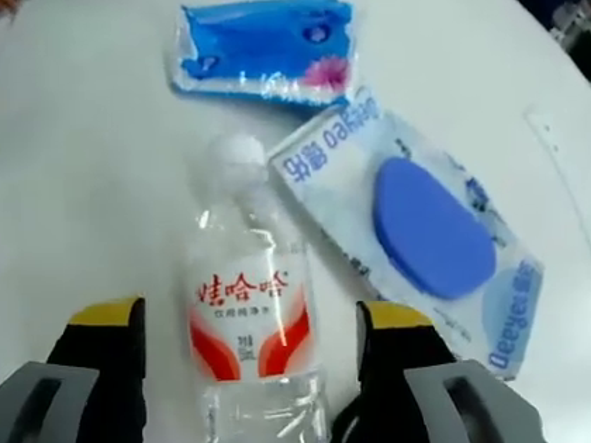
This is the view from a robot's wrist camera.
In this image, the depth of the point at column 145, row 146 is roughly 0.174 m.
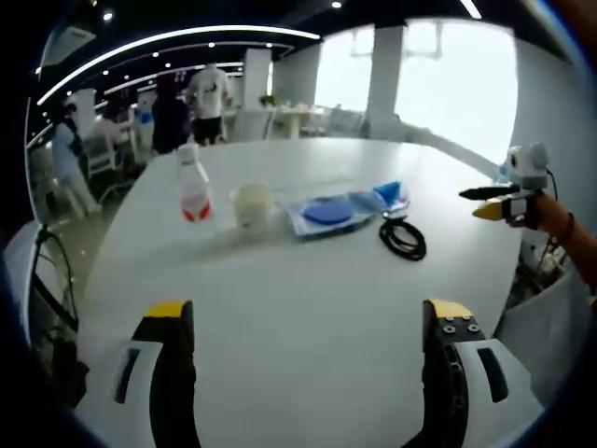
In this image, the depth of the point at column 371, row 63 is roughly 2.384 m.
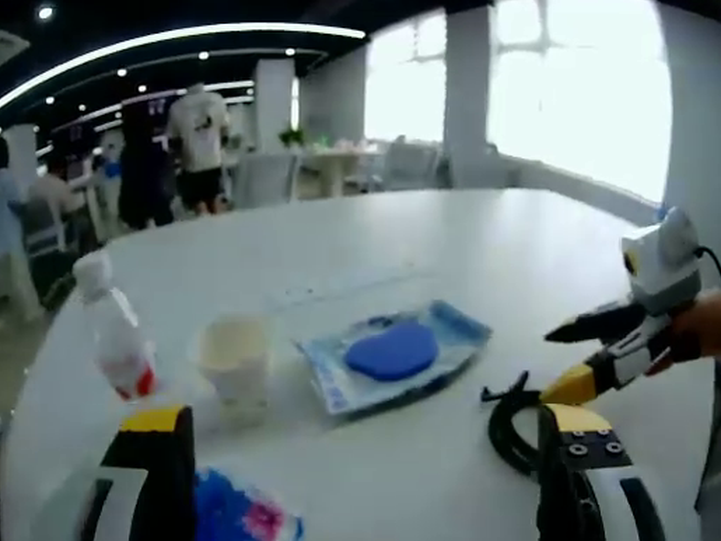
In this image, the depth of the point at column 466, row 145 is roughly 1.410 m.
